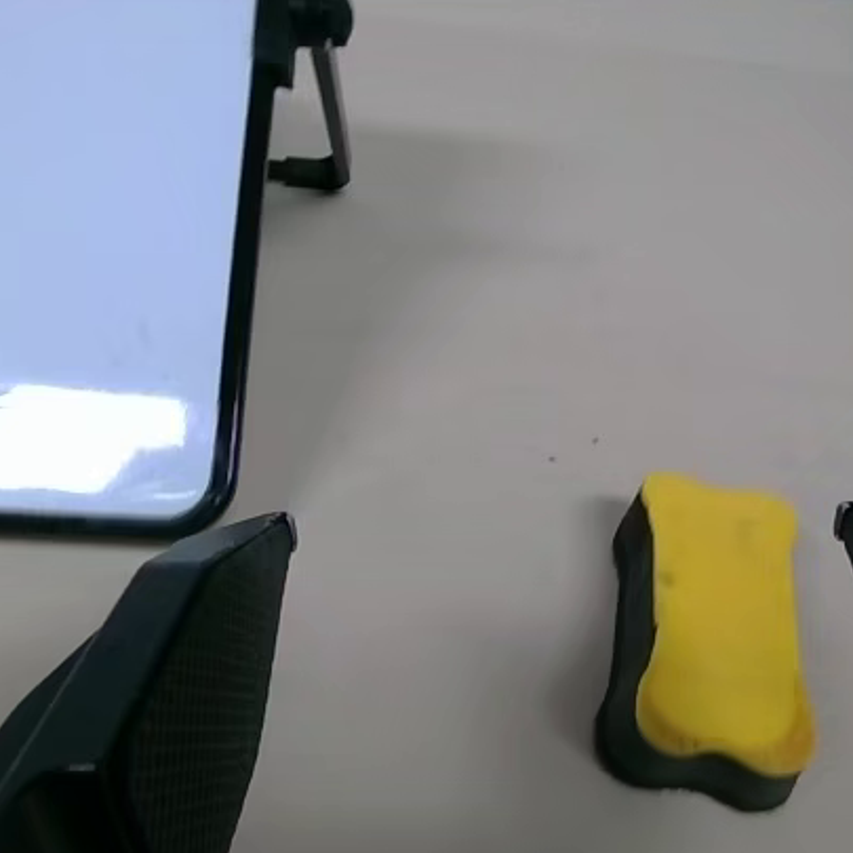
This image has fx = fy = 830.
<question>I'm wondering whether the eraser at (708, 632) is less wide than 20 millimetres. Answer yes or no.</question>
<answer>No.</answer>
